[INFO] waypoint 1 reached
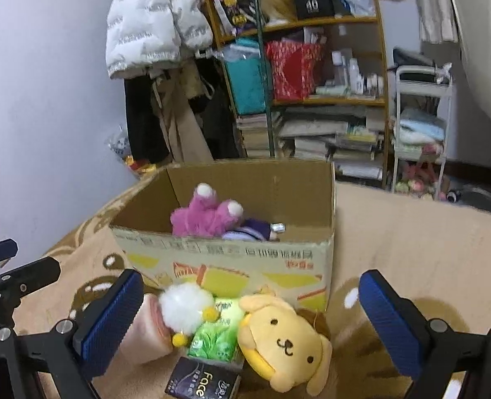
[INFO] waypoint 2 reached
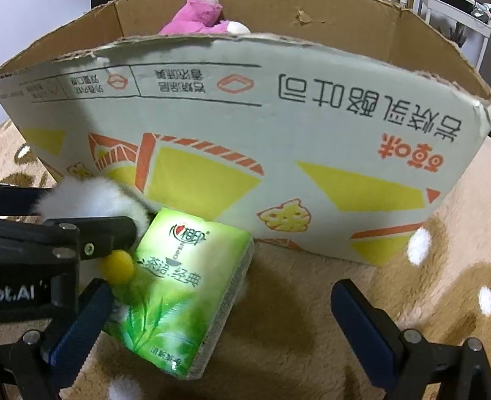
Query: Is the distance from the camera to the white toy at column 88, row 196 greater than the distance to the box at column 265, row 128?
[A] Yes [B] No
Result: A
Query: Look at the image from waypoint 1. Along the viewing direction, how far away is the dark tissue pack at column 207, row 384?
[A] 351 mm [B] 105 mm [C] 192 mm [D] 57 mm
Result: C
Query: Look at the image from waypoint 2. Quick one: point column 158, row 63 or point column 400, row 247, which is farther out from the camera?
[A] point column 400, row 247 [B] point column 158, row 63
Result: A
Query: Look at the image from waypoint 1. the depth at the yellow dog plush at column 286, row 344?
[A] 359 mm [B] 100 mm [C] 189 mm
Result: C
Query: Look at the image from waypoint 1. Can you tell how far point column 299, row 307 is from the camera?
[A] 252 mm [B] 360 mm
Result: A
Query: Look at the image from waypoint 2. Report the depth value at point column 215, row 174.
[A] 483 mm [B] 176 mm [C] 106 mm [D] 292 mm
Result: C
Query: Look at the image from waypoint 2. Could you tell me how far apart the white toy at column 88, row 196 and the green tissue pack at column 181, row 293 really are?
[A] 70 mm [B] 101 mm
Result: A
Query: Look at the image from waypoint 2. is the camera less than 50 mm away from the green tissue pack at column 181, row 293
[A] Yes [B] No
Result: B
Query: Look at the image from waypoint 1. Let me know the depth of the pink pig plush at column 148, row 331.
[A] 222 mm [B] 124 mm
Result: A
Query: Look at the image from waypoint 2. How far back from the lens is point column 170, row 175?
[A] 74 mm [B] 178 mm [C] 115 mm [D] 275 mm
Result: C
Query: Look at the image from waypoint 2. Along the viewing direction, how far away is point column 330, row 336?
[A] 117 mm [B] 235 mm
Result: A
